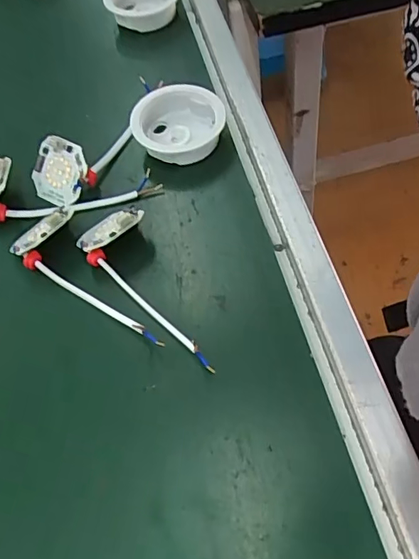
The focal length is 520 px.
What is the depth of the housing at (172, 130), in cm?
40.4
